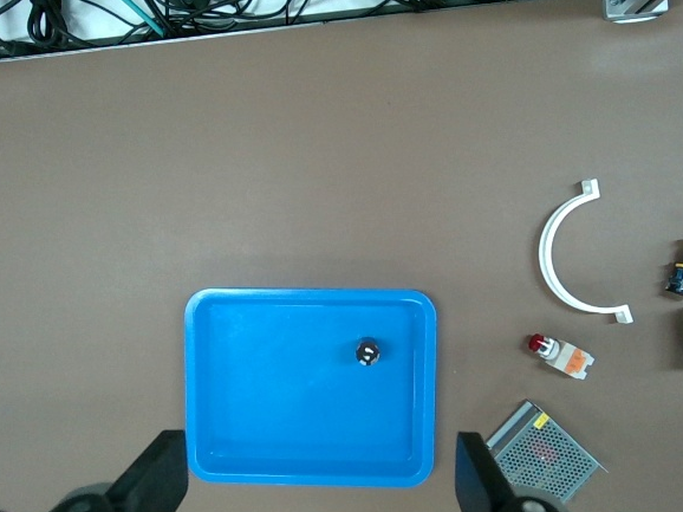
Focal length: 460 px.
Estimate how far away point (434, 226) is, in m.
0.626
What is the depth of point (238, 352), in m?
0.632
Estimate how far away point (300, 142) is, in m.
0.625
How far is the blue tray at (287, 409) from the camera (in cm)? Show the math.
True size ~ 33.0 cm
Edge pixels: (187, 386), (434, 388)
Apparent size = sqrt((434 - 187)**2 + (388 - 386)**2) = 247 px
Distance = focal length * true size / apparent size = 460 * 33.0 / 247 = 61.5 cm
